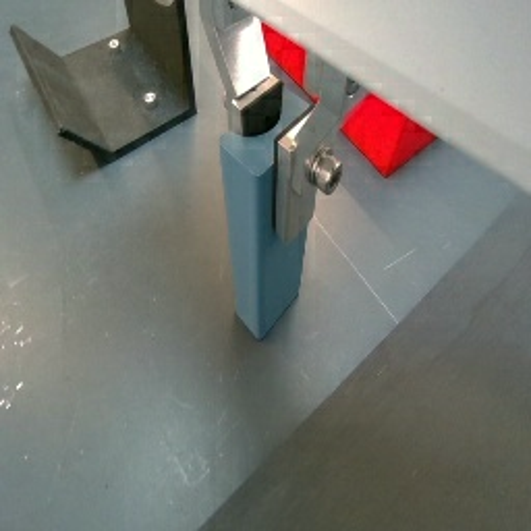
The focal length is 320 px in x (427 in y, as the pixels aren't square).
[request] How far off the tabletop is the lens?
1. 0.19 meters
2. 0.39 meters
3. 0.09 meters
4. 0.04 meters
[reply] 1. 0.19 meters
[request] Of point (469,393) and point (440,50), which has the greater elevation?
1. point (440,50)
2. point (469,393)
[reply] 1. point (440,50)
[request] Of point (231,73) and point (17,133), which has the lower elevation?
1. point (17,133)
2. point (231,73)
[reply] 1. point (17,133)
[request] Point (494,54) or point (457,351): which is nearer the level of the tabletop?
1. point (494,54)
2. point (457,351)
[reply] 2. point (457,351)
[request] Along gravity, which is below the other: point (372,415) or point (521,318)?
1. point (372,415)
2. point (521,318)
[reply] 1. point (372,415)
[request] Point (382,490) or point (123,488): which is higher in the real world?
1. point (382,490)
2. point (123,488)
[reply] 1. point (382,490)
